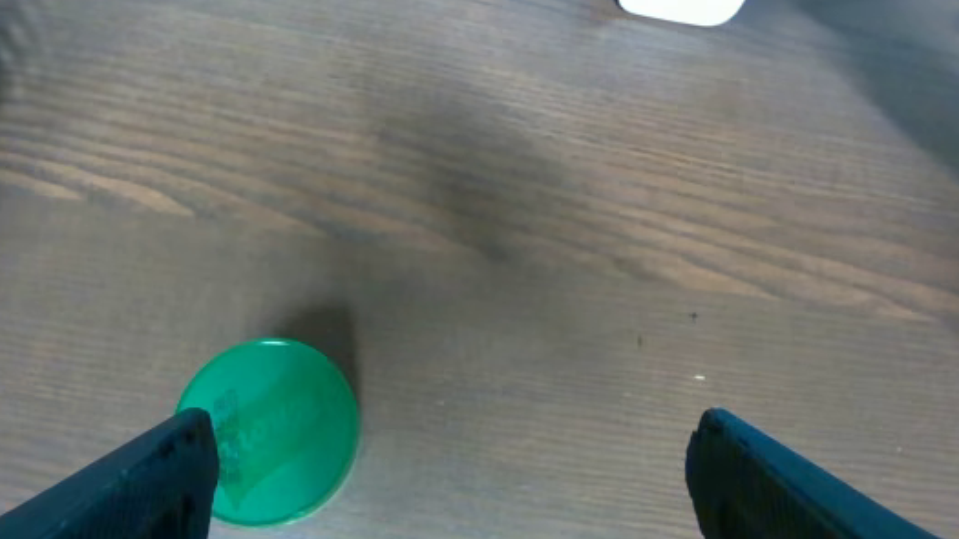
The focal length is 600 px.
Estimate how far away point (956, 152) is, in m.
0.418
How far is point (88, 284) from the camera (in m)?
0.301
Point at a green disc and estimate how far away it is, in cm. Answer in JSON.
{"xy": [271, 390], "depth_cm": 21.2}
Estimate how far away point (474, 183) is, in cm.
35.5
